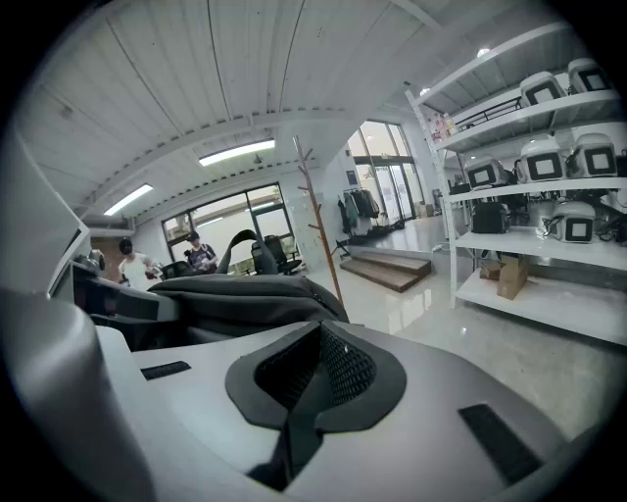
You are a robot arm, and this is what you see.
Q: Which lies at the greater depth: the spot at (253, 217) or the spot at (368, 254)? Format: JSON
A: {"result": "spot at (253, 217)"}
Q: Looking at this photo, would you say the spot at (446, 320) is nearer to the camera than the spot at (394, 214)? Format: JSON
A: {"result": true}
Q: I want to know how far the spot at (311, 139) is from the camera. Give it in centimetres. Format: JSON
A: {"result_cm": 265}
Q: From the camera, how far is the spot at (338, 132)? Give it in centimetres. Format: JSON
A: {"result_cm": 247}
